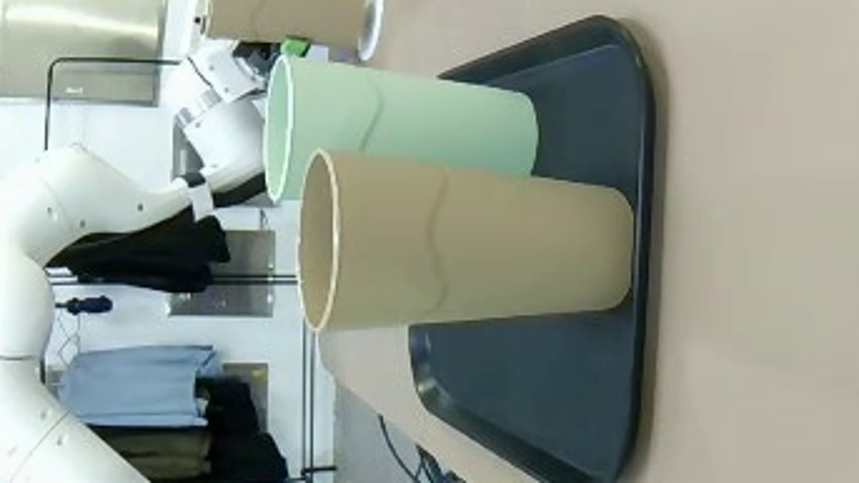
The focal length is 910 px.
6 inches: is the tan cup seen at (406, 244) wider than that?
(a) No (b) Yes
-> (a) No
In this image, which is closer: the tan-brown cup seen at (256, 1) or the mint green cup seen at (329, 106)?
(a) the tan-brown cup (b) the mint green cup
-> (b) the mint green cup
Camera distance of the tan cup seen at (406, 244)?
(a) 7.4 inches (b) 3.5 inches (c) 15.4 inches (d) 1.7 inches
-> (c) 15.4 inches
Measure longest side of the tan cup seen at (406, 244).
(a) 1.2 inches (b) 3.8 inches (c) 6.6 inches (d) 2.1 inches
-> (c) 6.6 inches
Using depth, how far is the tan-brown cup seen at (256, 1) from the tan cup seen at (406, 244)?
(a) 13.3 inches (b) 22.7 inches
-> (b) 22.7 inches
